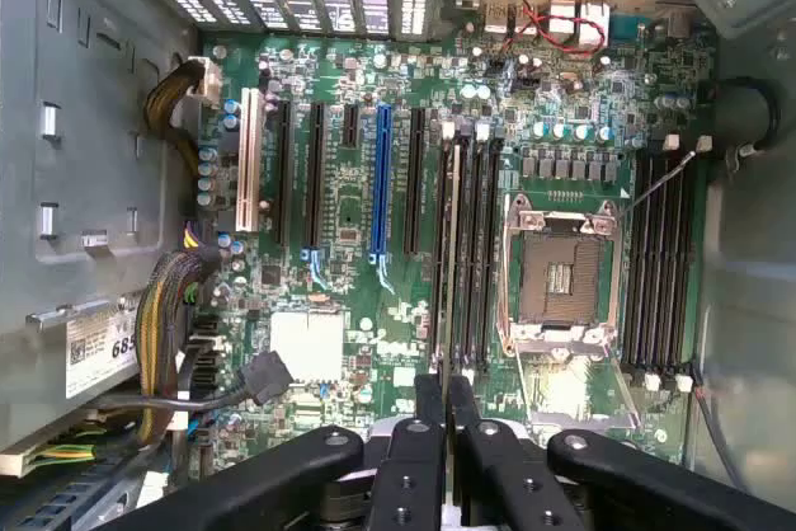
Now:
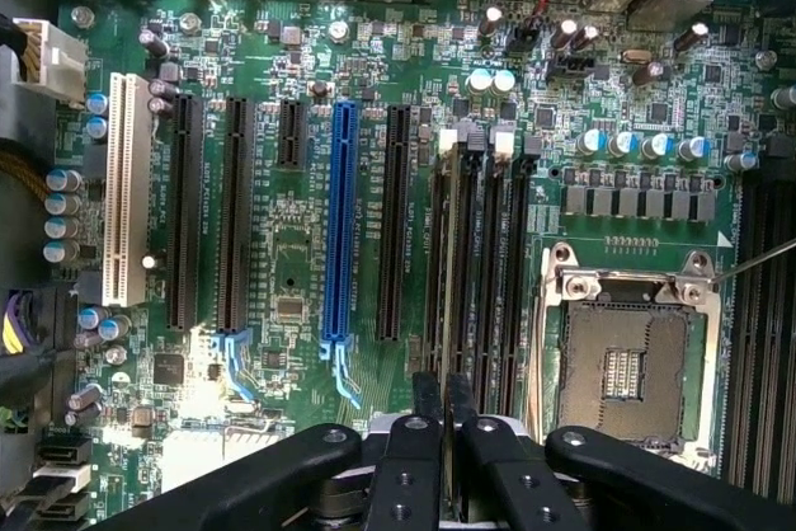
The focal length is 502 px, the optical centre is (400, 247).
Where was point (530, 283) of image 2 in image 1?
[500, 220]
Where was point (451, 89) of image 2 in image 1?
[450, 97]
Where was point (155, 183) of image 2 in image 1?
[263, 157]
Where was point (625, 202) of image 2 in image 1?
[559, 169]
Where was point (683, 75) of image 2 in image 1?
[598, 88]
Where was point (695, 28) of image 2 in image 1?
[602, 59]
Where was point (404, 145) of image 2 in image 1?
[421, 132]
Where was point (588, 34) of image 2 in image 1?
[535, 64]
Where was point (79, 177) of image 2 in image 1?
[215, 152]
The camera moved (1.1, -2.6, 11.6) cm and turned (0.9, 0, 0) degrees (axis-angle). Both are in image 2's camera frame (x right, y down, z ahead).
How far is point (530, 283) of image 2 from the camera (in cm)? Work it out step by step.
Match in image 1: (500, 220)
Lens distortion: small
Without the rotation = (500, 220) rotated by (-0.9, 0, 0) degrees = (500, 228)
Shift in y = 228 − 283 = -55 px
Pixels from centre = 228 − 247 = -19 px
Depth = (focal length × move down − pixels from centre × move ahead) ÷ shift = (502 × (-2.6) − (-19) × 11.6) ÷ (-55) = (-1305.2 − (-220.4)) ÷ (-55) = -1084.8 ÷ (-55) = 19.7 cm
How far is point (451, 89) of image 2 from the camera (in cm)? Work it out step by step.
Match in image 1: (450, 97)
Lens distortion: small
Without the rotation = (450, 97) rotated by (-0.9, 0, 0) degrees = (450, 106)
Shift in y = 106 − 89 = 17 px
Pixels from centre = 106 − 247 = -141 px
Depth = (focal length × move down − pixels from centre × move ahead) ÷ shift = (502 × (-2.6) − (-141) × 11.6) ÷ 17 = (-1305.2 − (-1635.6)) ÷ 17 = 330.4 ÷ 17 = 19.4 cm
